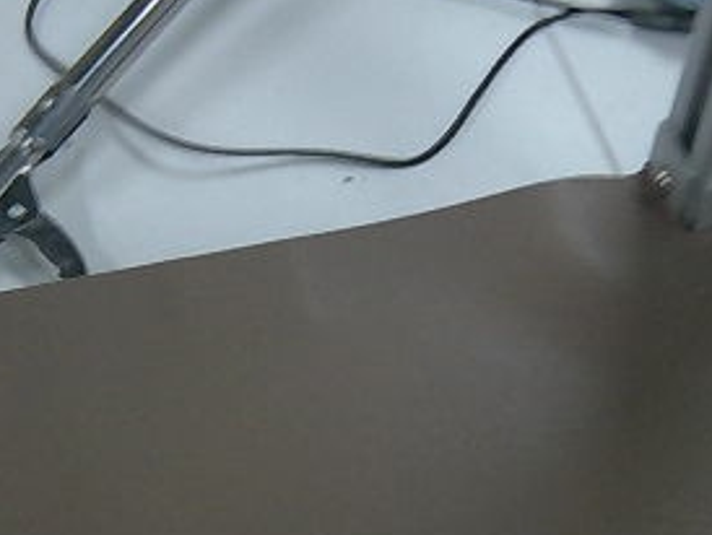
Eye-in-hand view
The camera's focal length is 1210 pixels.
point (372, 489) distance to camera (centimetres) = 35
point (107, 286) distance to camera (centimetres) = 39
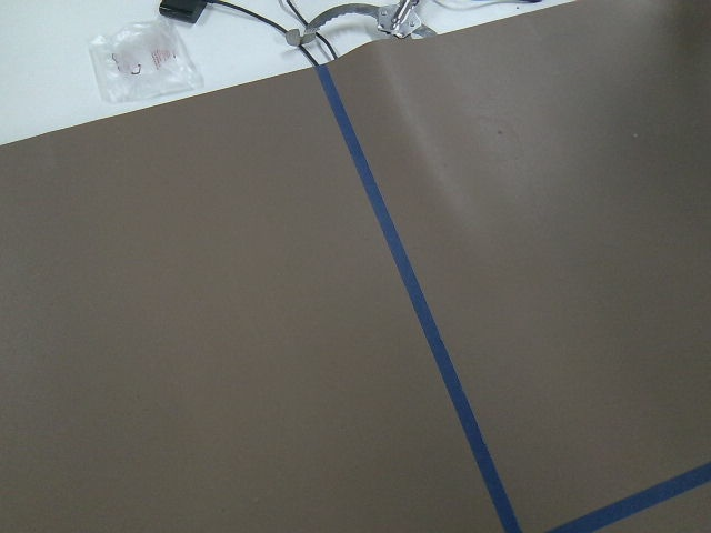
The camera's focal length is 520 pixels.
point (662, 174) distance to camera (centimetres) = 42
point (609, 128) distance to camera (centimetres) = 44
